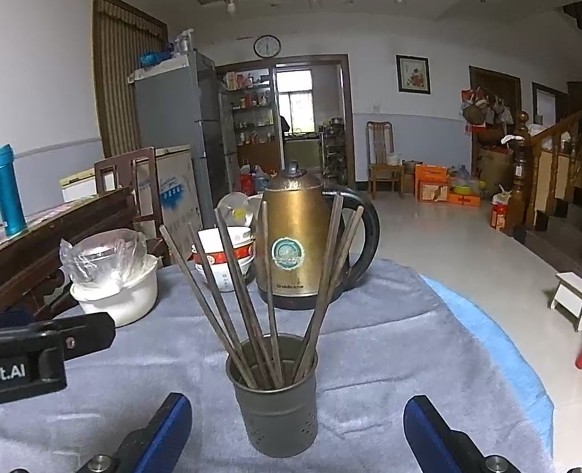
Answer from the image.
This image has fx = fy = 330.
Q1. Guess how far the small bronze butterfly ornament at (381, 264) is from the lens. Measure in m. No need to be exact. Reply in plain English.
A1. I can't spot any small bronze butterfly ornament.

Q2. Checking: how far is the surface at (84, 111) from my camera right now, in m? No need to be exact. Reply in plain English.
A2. I'd estimate 2.02 m.

